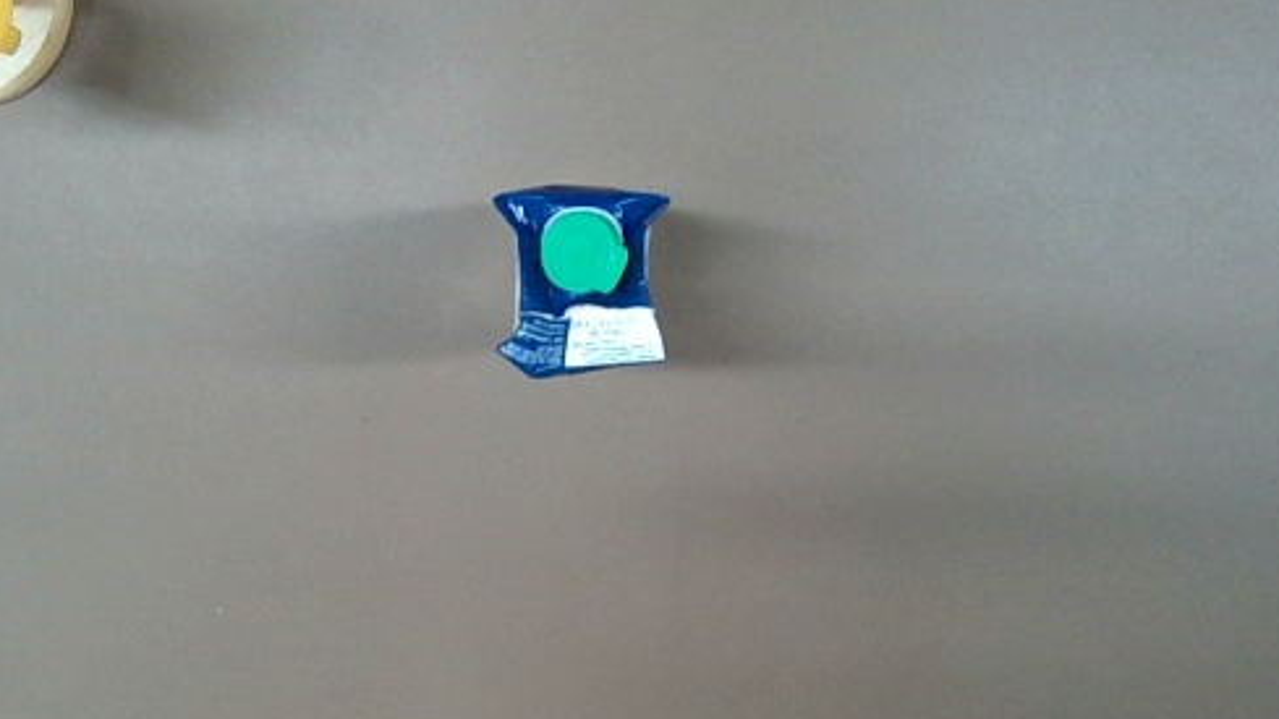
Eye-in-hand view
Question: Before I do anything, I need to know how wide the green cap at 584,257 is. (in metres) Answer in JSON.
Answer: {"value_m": 0.032}

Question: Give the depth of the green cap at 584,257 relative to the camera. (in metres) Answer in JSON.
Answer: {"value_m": 0.387}

